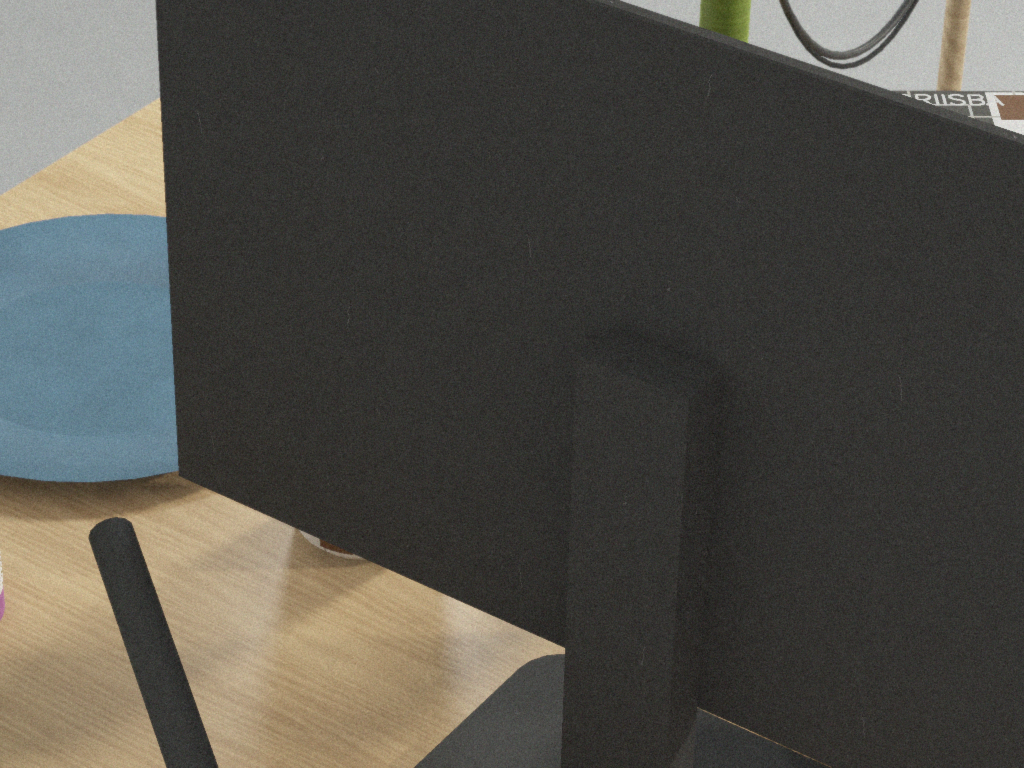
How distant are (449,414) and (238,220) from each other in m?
0.132

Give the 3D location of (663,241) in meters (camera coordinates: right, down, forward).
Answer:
(0.062, -0.058, 1.310)

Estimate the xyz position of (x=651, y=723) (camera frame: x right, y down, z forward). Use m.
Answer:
(0.062, 0.150, 1.414)

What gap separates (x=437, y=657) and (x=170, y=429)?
0.235 meters

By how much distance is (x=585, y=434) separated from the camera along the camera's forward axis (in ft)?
4.433

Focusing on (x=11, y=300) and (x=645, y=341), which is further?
(x=11, y=300)

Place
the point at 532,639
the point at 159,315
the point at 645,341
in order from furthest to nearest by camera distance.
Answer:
1. the point at 159,315
2. the point at 532,639
3. the point at 645,341

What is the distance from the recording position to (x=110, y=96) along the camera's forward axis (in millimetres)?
3496

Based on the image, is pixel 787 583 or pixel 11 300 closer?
pixel 787 583

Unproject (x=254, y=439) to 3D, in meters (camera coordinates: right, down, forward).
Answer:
(-0.122, 0.026, 1.519)

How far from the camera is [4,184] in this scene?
334.1 cm

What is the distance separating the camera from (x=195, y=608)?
163.2cm

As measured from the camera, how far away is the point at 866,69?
357.9cm

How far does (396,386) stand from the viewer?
1.444m

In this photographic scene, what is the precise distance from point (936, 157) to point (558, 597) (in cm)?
33.1

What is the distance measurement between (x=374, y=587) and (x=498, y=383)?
0.273 meters

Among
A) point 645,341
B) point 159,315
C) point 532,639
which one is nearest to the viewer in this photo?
point 645,341

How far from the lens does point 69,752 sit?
1541 mm

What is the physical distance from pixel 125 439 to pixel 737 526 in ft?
1.594

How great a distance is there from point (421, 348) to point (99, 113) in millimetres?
2101

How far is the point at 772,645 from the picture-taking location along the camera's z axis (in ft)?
4.546

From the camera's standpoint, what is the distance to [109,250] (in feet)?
6.192
